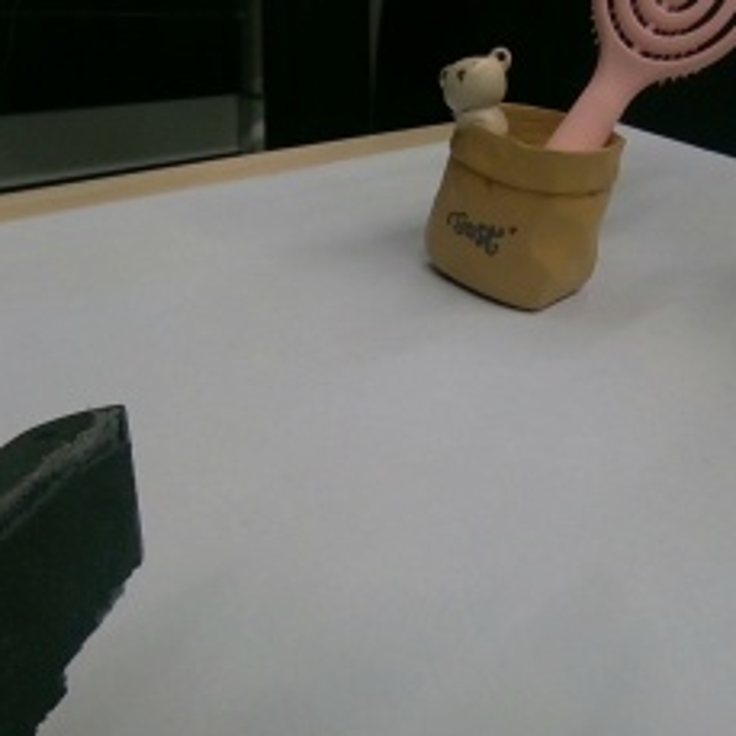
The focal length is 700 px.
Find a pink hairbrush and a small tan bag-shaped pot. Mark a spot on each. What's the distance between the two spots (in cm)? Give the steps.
Pink hairbrush: at (663, 36), depth: about 29.4 cm
Small tan bag-shaped pot: at (522, 200), depth: about 30.4 cm
Gap across the image: about 8.9 cm
Depth gap = 30.4 - 29.4 = 1.0 cm
Distance = sqrt(gap across the image^2 + depth gap^2) = sqrt(8.9^2 + 1.0^2) = 9.0 cm
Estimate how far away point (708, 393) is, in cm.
29.3
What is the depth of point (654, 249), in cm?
43.0
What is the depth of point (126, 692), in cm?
15.6
